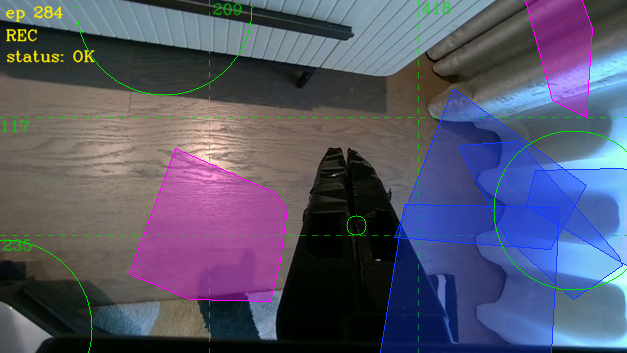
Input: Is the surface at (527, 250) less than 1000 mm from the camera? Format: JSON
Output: {"value": true}
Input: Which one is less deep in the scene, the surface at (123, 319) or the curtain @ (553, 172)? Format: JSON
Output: {"value": "surface at (123, 319)"}
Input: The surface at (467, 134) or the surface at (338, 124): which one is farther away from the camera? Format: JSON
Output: {"value": "surface at (467, 134)"}
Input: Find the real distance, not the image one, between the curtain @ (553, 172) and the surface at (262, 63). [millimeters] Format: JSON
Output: {"value_mm": 669}
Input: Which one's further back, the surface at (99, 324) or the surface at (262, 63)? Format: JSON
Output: {"value": "surface at (262, 63)"}
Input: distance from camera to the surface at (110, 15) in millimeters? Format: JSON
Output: {"value_mm": 431}
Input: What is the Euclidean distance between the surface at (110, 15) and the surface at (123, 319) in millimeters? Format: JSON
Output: {"value_mm": 496}
